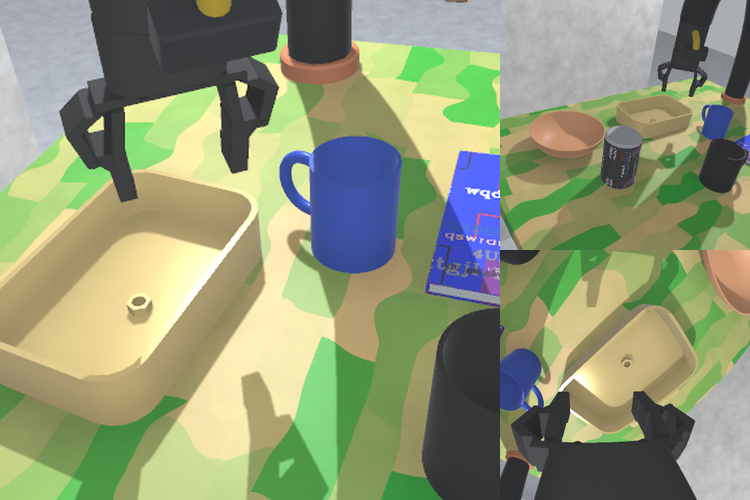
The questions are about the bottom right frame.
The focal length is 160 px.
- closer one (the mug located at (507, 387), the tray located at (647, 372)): The mug
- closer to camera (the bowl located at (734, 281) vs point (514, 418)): The bowl located at (734, 281)
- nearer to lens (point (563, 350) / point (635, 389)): Point (563, 350)
